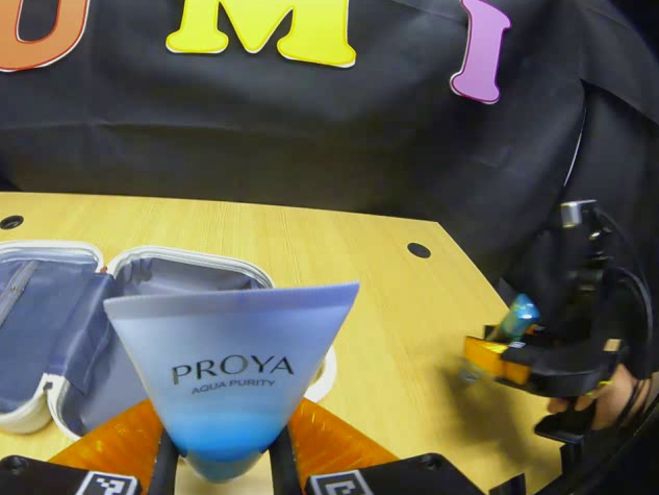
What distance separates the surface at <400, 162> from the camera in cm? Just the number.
68.7
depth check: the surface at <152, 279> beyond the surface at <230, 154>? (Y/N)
N.
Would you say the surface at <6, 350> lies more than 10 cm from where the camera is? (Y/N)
Y.
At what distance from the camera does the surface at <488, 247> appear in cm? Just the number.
90.7
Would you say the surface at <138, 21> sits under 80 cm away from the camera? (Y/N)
Y.
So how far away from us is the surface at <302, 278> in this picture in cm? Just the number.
50.7
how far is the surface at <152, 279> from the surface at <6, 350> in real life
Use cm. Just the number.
22.4
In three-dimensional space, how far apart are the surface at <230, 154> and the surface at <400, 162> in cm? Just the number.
35.7
